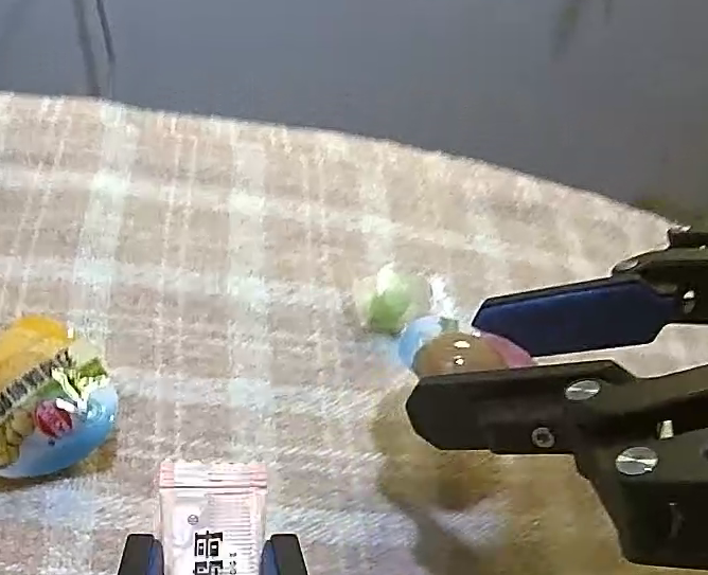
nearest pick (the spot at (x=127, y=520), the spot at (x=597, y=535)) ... The spot at (x=127, y=520)
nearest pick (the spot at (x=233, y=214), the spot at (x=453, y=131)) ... The spot at (x=233, y=214)
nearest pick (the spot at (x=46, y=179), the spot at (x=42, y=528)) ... The spot at (x=42, y=528)
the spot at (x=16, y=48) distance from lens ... 0.574 m
